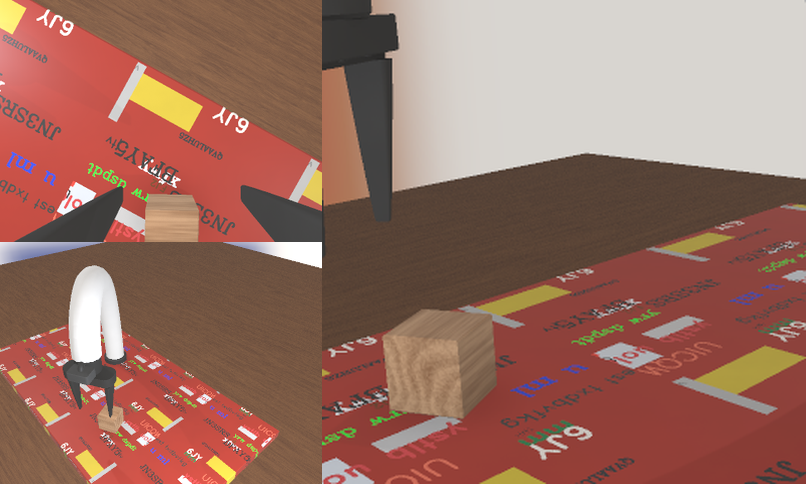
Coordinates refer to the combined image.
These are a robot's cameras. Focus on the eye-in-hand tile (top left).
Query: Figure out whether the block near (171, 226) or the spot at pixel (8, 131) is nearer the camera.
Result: The block near (171, 226)
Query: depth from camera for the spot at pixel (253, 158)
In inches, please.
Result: About 10.8 inches
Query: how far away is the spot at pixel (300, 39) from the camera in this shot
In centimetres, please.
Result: About 113.5 centimetres
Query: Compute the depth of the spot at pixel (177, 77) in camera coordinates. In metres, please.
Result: About 1.132 metres
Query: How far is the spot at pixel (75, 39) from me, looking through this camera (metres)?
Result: About 0.282 metres
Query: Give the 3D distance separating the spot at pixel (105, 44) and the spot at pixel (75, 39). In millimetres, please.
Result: About 39 millimetres
